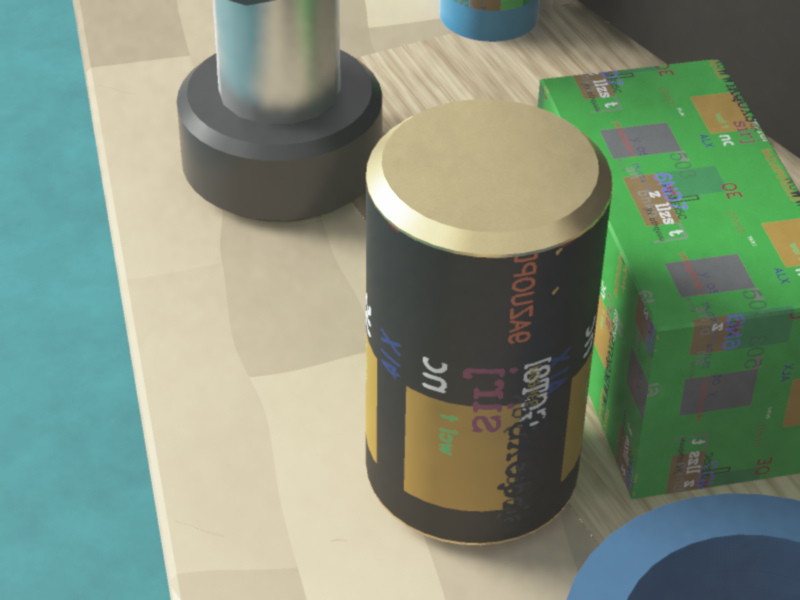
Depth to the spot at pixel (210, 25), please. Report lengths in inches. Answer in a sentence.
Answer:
The spot at pixel (210, 25) sits about 29.2 inches away.
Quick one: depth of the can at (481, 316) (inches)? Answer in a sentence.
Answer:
It's 18.4 inches away.
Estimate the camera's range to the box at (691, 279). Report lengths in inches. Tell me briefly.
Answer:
Depth: 20.3 inches.
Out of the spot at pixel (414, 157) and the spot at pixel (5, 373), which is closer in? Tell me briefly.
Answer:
Closer: the spot at pixel (414, 157)
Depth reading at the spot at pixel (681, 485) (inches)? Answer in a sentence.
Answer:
The spot at pixel (681, 485) sits about 21.6 inches away.
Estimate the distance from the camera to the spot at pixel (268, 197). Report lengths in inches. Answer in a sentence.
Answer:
The spot at pixel (268, 197) sits about 25.0 inches away.
